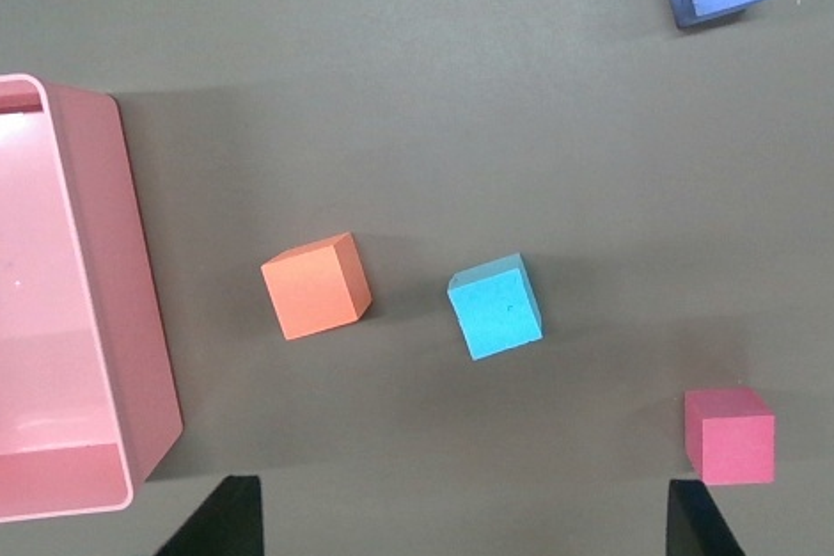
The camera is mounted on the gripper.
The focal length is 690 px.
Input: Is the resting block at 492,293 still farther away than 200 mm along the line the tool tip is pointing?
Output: Yes.
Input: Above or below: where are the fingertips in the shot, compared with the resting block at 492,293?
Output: Below.
